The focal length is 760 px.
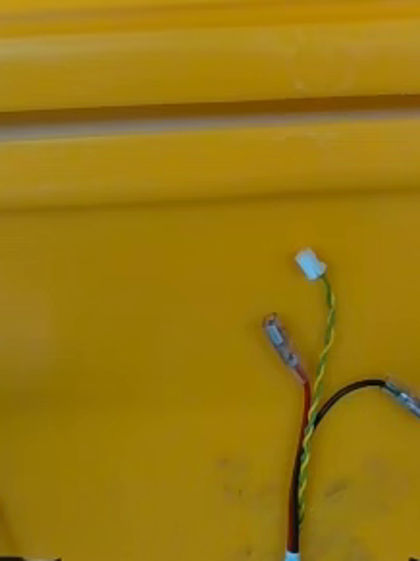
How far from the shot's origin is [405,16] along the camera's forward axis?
0.156 meters

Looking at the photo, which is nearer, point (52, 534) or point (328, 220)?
point (328, 220)

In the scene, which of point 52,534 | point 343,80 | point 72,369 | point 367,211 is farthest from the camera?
point 52,534

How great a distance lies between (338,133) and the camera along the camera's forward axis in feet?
0.503

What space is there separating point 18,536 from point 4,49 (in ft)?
0.584

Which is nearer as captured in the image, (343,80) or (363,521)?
(343,80)

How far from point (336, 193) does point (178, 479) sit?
0.108m

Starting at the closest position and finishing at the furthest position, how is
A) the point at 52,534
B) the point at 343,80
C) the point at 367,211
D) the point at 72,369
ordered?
the point at 343,80 → the point at 367,211 → the point at 72,369 → the point at 52,534

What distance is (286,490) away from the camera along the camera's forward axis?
25.7 cm

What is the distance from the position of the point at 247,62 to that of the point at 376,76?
26 mm

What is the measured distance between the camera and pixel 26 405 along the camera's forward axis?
0.824 ft

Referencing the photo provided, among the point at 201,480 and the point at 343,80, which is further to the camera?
the point at 201,480

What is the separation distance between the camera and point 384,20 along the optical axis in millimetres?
149

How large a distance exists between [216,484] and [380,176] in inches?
5.46

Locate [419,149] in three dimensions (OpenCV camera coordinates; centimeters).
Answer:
(4.3, -2.7, 15.3)

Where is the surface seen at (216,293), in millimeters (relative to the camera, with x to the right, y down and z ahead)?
(2, 4, 234)

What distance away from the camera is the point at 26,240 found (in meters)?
0.232

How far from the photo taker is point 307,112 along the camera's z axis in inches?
6.07

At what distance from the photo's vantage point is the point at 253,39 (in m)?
0.148

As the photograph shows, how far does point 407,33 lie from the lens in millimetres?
146

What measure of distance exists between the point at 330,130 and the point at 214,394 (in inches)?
4.59

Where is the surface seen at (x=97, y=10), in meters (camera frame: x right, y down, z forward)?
(-0.031, -0.075, 0.207)

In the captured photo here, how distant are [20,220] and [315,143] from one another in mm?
109
